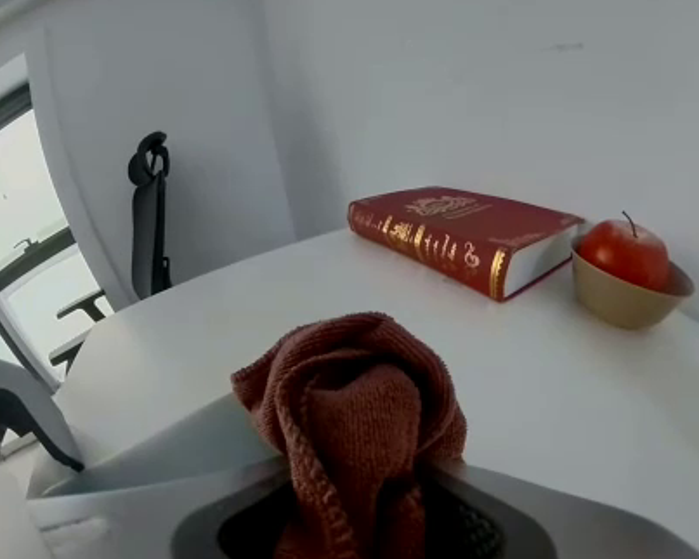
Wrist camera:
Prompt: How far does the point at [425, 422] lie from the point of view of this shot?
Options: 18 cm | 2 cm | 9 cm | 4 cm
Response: 9 cm

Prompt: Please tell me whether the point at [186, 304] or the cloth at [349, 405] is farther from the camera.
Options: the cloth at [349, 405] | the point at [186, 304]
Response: the point at [186, 304]

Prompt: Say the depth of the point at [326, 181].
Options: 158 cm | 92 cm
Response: 92 cm

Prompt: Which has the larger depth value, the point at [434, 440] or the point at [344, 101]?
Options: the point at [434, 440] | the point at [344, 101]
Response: the point at [344, 101]

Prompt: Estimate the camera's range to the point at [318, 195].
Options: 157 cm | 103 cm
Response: 103 cm

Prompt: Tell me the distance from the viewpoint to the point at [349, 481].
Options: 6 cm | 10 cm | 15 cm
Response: 6 cm

